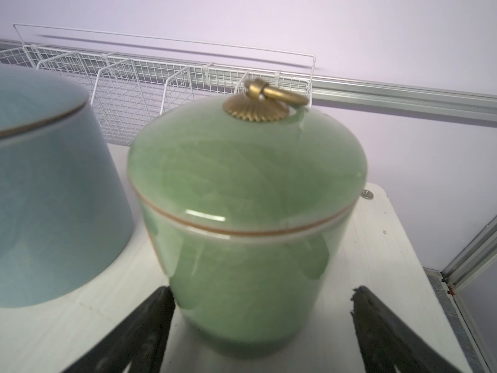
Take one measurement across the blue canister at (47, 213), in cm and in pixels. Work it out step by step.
Physical size ≈ 10.5 cm
Edge pixels: (47, 71), (47, 301)
Size in pixels = 301 - 71 = 230 px
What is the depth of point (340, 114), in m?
0.38
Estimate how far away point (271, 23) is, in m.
0.32
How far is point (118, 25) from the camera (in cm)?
36.5
